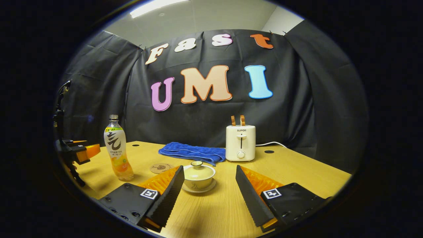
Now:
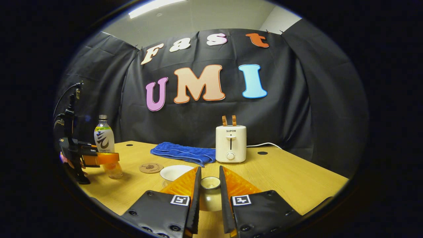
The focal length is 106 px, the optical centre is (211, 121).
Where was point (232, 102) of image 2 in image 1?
[239, 102]
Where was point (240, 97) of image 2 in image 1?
[247, 98]
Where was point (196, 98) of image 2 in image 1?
[203, 98]
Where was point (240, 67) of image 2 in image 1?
[246, 68]
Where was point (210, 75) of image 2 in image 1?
[216, 76]
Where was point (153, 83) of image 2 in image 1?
[159, 83]
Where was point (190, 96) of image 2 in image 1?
[197, 96]
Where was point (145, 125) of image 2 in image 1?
[150, 125]
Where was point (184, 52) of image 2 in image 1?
[190, 52]
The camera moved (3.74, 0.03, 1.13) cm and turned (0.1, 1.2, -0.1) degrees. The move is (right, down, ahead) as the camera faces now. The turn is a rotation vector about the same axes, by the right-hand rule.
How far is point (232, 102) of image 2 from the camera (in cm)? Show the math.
Same point in image 1: (239, 102)
Lens distortion: small
With the camera's turn undone = (239, 102) rotated by (-0.1, -1.2, 0.1) degrees = (237, 102)
Parallax in x = 237 - 232 = 5 px, too small to triangulate
Depth ≈ 72.5 cm
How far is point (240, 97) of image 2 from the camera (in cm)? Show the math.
Same point in image 1: (247, 98)
Lens distortion: too large to triangulate
Depth ≈ 71.0 cm
